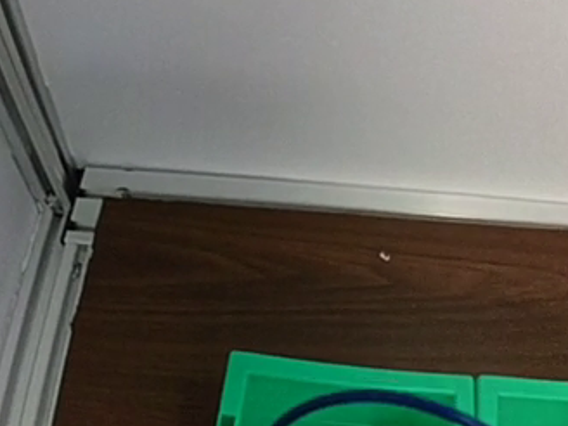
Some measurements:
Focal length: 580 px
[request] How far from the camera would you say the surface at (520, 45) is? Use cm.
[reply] ~32.1 centimeters
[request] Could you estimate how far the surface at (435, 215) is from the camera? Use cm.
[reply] ~42.6 centimeters
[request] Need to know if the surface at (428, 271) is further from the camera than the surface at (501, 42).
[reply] yes
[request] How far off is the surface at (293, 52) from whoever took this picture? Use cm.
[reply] ~34.0 centimeters
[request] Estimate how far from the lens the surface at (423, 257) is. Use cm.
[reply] ~39.6 centimeters
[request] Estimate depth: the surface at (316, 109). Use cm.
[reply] ~38.1 centimeters
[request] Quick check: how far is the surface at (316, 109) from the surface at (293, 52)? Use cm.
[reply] ~5.1 centimeters
